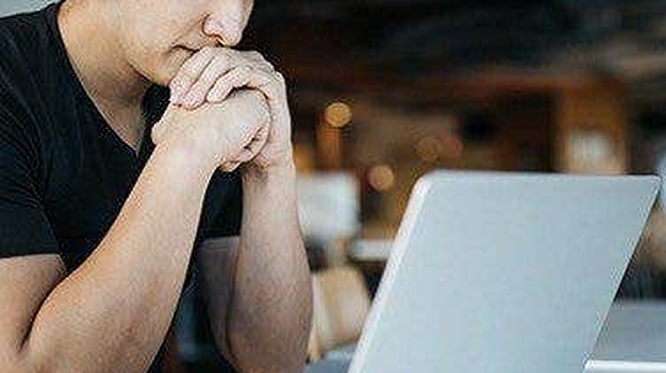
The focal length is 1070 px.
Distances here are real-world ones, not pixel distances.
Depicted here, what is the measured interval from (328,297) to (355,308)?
0.11 metres

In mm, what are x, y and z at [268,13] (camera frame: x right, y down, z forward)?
(-609, -1636, 10098)

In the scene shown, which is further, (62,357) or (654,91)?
(654,91)

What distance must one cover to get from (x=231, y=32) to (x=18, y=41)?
0.27m

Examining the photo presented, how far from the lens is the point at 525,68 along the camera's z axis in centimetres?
1436

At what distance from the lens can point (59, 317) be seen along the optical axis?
1.07 m

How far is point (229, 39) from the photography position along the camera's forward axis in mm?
1347

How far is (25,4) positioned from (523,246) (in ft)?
7.60

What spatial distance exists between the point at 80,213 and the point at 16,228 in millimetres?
228

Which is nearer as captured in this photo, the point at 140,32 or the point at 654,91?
the point at 140,32

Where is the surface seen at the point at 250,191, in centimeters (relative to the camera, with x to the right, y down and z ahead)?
(-11, 1, 148)

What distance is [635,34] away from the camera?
11.8 metres

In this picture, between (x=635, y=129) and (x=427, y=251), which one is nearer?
(x=427, y=251)

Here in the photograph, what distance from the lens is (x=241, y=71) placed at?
51.1 inches

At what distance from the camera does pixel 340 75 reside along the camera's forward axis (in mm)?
13623

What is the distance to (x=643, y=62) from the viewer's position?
14.3m

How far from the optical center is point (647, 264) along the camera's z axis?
8.26m

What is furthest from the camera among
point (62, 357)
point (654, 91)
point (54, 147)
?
point (654, 91)

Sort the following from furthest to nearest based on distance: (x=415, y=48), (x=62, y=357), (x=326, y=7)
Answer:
(x=415, y=48)
(x=326, y=7)
(x=62, y=357)

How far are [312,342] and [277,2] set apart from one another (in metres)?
7.81

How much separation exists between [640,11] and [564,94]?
635cm

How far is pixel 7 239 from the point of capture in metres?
1.12

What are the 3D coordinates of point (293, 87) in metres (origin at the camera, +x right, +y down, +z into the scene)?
(-0.52, -1.29, 13.97)
